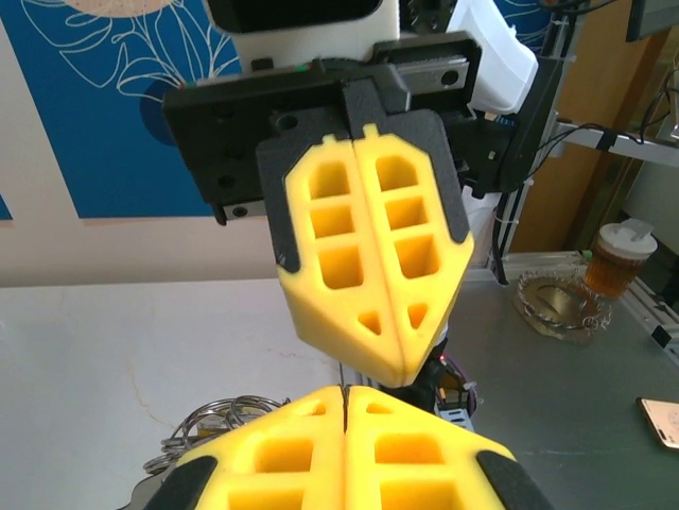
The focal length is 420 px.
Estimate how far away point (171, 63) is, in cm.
61.0
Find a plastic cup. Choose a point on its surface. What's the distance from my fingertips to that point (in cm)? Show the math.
Where the fingertips would meet: at (347, 409), depth ≈ 9.4 cm
Plastic cup: at (626, 244), depth ≈ 72.5 cm
Forward = object depth − fingertip depth = 72.5 − 9.4 = 63.1 cm
Right of the fingertips ≈ 50.1 cm
Down from the fingertips ≈ -5.1 cm
Total distance = √(forward² + right² + down²) = √(63.1² + 50.1² + (-5.1)²) = 80.7 cm
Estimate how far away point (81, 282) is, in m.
0.824
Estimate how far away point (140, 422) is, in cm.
56.6
